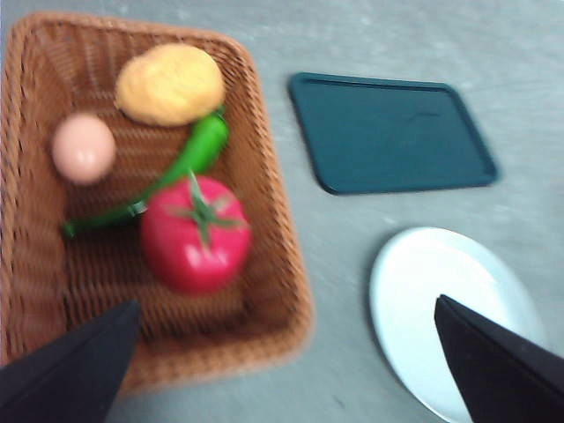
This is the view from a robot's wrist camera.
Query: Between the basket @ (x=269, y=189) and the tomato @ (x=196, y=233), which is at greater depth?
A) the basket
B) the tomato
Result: A)
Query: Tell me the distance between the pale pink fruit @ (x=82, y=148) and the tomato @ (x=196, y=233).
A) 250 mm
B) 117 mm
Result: B)
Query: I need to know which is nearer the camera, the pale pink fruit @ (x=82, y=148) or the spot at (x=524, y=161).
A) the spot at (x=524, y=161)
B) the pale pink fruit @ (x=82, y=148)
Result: B)
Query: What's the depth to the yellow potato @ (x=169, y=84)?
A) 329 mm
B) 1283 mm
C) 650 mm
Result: A)
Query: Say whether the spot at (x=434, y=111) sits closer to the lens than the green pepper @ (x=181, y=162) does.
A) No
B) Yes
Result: A)
